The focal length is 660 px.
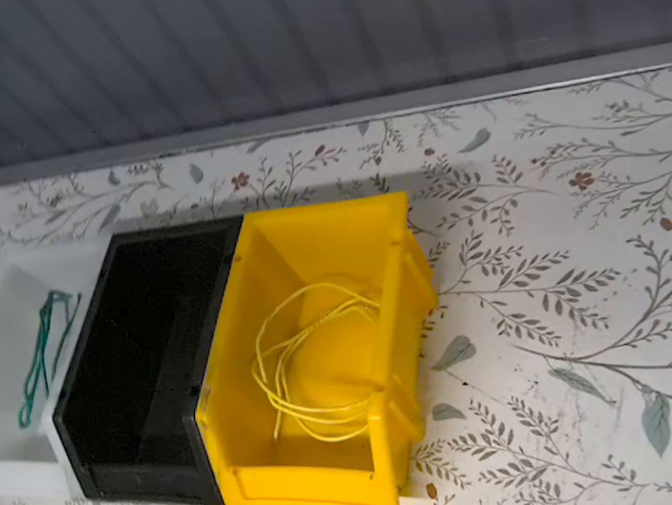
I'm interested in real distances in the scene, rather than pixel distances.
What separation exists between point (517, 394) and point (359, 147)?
255 millimetres

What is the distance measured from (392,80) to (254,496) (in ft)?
1.193

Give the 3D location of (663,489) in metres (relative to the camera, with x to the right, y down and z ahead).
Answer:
(0.177, 0.120, 0.329)

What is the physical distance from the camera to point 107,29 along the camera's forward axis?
2.079ft

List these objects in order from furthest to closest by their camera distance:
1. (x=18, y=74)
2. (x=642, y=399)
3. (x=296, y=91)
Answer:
(x=18, y=74), (x=296, y=91), (x=642, y=399)

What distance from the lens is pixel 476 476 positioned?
378mm

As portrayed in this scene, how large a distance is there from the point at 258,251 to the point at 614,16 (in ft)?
1.016

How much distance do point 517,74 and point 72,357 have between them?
393mm

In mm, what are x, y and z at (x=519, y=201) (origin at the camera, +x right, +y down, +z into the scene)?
(131, -32, 468)

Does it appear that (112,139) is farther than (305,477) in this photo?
Yes

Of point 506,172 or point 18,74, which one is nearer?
point 506,172

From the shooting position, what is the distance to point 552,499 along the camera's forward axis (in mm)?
352

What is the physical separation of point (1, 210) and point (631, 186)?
654 millimetres

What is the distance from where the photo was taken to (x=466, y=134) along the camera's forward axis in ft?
1.712

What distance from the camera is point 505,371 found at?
405 millimetres

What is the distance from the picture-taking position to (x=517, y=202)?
46.9 centimetres

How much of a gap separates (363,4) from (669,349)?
339 millimetres

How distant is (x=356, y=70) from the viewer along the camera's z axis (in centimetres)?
60.3

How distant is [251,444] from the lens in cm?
42.3

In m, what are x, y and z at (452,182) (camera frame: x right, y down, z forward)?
(0.089, -0.047, 0.504)

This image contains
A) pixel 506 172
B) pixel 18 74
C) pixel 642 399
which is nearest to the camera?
pixel 642 399

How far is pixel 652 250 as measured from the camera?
404mm
